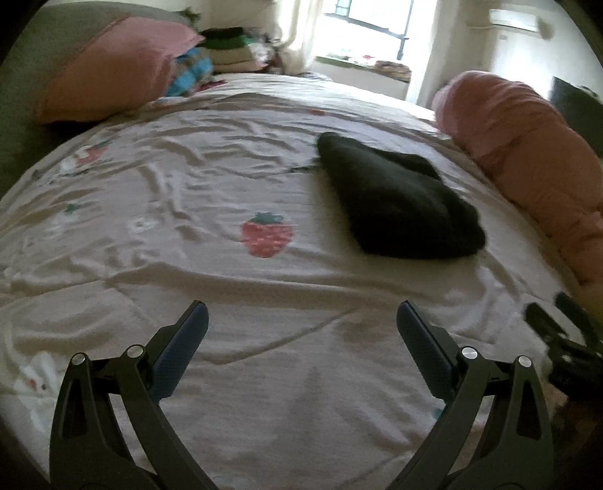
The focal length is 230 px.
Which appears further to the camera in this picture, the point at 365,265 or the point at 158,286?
the point at 365,265

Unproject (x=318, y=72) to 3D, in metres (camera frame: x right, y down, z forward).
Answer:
(0.206, -1.957, 2.189)

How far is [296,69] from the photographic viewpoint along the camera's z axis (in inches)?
78.05

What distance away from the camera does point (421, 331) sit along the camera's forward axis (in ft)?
0.28

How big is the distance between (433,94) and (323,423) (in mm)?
3266

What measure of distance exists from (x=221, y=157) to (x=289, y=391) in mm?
348

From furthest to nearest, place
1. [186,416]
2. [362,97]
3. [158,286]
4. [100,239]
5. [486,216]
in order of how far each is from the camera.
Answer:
[362,97] > [486,216] > [100,239] > [158,286] > [186,416]

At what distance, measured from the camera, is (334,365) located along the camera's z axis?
0.14m

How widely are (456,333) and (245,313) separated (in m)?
0.19

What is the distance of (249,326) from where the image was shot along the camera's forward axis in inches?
6.16

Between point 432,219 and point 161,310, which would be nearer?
point 161,310

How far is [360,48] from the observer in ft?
7.87

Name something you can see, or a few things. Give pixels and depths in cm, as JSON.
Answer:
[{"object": "strawberry-print bedspread", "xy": [226, 264], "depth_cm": 19.8}, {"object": "dark garment", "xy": [396, 200], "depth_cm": 20.7}]

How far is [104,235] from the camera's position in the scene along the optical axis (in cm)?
19.2

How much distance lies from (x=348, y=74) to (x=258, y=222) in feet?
9.31

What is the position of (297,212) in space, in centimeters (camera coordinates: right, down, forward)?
(-0.4, -3.4, 27.2)

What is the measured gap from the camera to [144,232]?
210 millimetres

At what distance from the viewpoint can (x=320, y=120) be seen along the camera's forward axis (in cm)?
55.8
